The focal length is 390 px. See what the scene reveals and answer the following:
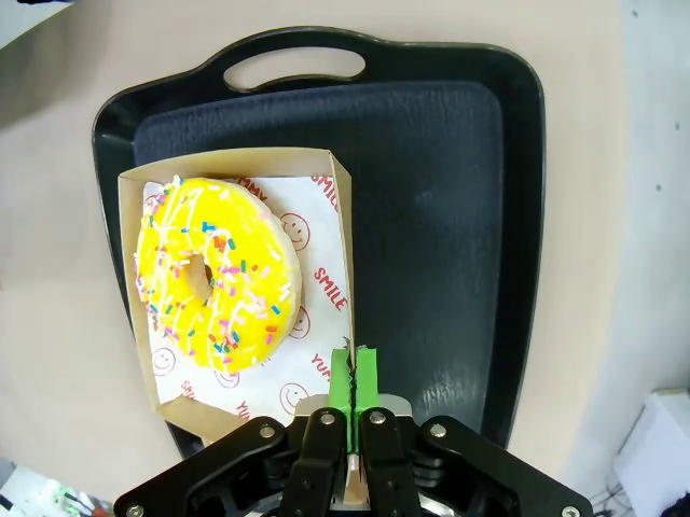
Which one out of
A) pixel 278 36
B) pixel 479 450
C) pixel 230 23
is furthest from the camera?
pixel 230 23

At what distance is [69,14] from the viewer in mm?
210

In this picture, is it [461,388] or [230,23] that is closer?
[230,23]

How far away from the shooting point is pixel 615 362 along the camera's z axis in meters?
1.199

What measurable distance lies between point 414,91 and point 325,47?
0.200 feet

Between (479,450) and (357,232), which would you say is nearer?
(479,450)

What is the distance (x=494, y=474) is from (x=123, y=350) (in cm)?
33.6

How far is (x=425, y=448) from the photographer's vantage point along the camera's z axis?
94 millimetres

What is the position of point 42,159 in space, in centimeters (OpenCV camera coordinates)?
(-26.0, -9.1, 25.5)

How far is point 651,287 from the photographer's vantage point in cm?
107.7

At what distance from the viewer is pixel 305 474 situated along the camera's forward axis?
0.263 ft

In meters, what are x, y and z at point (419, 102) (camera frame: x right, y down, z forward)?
(0.045, -0.099, 0.221)

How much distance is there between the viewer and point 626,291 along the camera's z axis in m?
1.091

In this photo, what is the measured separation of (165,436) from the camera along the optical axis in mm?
349

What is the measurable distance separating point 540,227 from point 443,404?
0.528 feet

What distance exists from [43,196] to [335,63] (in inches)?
10.66

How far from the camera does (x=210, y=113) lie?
9.13 inches

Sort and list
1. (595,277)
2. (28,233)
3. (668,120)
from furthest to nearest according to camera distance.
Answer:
(668,120) > (28,233) > (595,277)

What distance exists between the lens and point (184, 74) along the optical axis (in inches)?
7.96

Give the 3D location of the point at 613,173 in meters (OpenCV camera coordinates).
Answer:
(0.187, -0.065, 0.223)

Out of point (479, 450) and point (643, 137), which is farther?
point (643, 137)

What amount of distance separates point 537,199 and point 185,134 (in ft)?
0.747

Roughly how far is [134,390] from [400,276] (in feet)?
0.911
